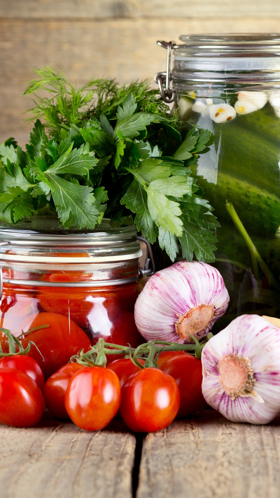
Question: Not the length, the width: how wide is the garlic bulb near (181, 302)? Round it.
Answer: roughly 2 inches

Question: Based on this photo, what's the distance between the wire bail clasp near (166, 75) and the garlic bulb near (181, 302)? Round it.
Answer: roughly 6 inches

